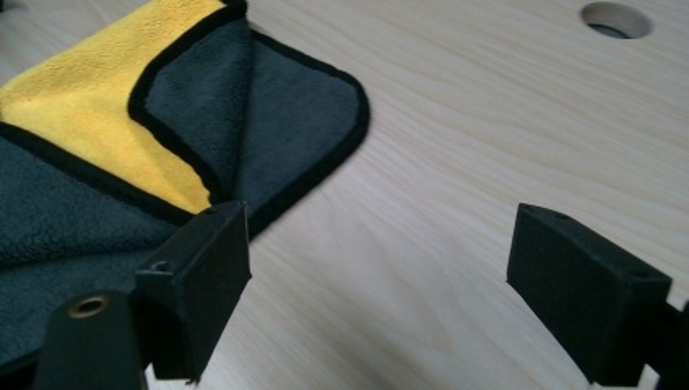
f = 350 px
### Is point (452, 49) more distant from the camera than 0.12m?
Yes

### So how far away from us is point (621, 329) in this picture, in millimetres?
Point (621, 329) sits 66mm from the camera.

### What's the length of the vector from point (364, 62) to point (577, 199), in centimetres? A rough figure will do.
From point (364, 62) to point (577, 199) it is 16cm.

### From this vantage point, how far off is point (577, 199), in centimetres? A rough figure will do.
The depth of point (577, 199) is 18cm.

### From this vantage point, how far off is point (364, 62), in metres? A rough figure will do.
The depth of point (364, 62) is 0.24m.

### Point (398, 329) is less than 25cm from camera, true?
Yes

